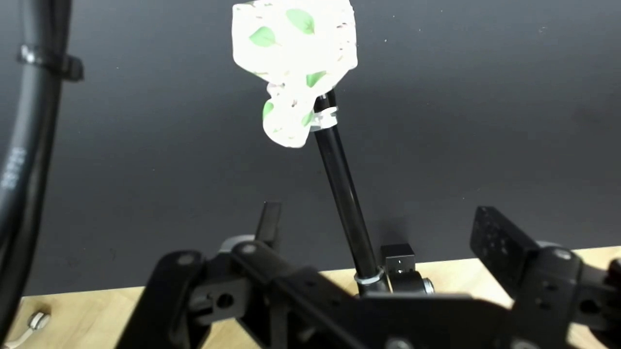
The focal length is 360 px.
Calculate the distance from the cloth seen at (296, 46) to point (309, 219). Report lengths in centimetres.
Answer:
Close to 36.9 centimetres.
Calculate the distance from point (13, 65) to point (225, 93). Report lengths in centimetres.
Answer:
Close to 28.1 centimetres.
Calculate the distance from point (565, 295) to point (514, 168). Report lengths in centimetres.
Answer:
Close to 50.5 centimetres.
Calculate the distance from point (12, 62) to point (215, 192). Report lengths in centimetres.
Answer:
Close to 31.4 centimetres.
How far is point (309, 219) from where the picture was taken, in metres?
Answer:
Approximately 0.552 metres.
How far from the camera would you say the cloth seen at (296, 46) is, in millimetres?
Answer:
Maybe 213 millimetres.
